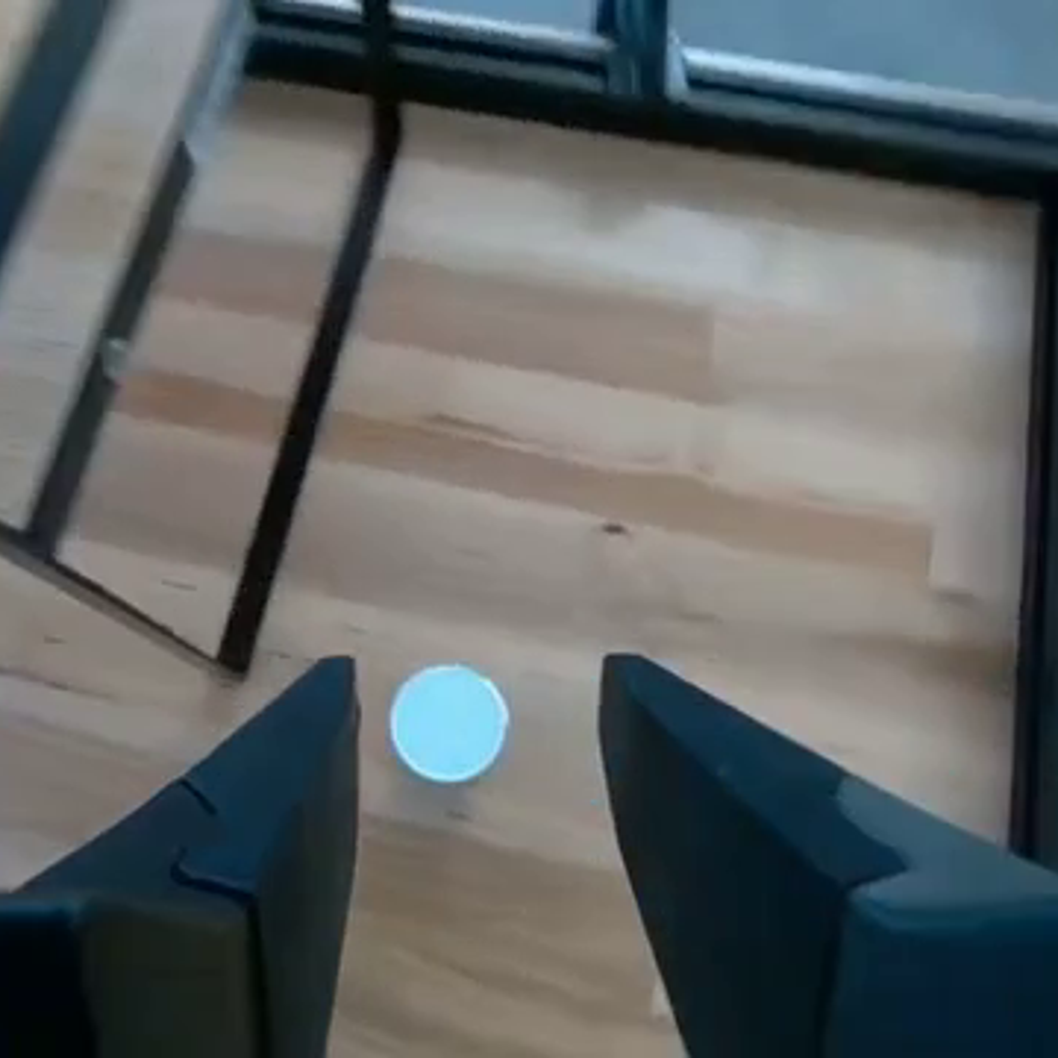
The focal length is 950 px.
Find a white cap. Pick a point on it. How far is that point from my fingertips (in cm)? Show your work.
Where the fingertips would meet: pixel (497, 690), depth ≈ 10.9 cm
White cap: pixel (448, 703), depth ≈ 21.8 cm
Forward = object depth - fingertip depth = 21.8 - 10.9 = 10.9 cm
Right of the fingertips ≈ -0.1 cm
Down from the fingertips ≈ 2.2 cm
Distance = √(forward² + right² + down²) = √(10.9² + (-0.1)² + 2.2²) = 11.1 cm
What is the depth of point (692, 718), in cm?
8.6
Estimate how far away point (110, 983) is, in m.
0.037
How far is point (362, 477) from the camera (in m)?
0.305
